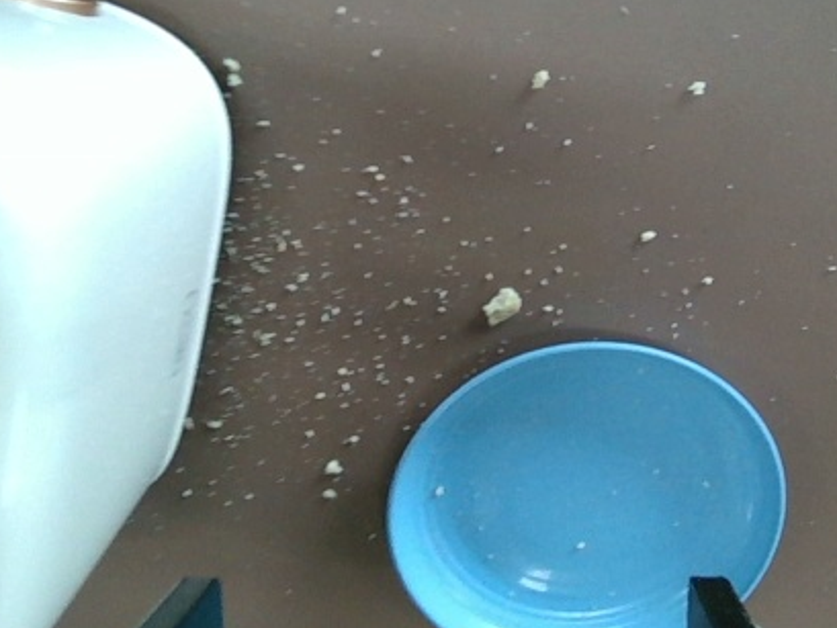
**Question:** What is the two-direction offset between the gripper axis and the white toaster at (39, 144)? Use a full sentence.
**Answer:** The alignment correction needed for the white toaster at (39, 144) in the gripper's frame is 10.8 cm left and 9.7 cm up.

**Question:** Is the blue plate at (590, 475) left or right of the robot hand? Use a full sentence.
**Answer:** To line up with the blue plate, the gripper must shift right.

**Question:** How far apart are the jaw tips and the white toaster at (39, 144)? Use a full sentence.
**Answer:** From the end effector fingertips to the white toaster it is 15.1 cm.

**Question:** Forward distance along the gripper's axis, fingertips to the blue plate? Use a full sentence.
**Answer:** The forward offset of the blue plate from the gripper's fingertips along the approach axis is 23.7 cm.

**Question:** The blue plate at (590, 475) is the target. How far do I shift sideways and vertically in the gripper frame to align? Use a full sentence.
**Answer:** The sideways and vertical offset from the gripper's axis to the blue plate at (590, 475) is 5.2 cm right and 5.1 cm down.

